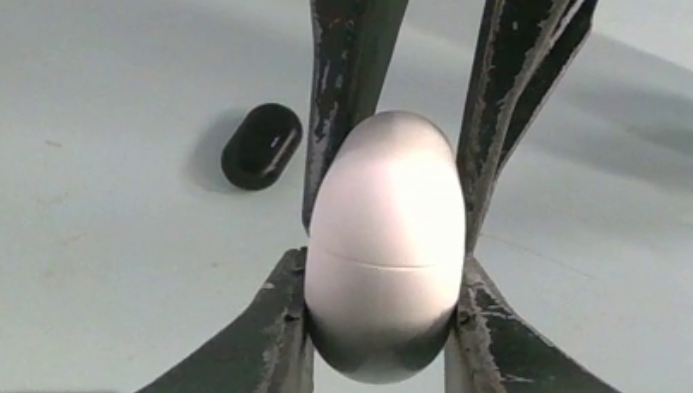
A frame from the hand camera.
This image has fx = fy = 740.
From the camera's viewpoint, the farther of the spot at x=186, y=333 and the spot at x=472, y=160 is the spot at x=186, y=333.
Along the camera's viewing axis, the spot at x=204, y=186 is 48.1 centimetres out.
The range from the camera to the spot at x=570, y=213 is 53.2 centimetres.
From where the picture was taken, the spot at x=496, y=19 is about 13.6 centimetres away.
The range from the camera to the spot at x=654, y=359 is 48.9 centimetres.
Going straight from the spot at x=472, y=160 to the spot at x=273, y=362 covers 7.0 centimetres.
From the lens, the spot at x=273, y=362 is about 9.2 centimetres away.
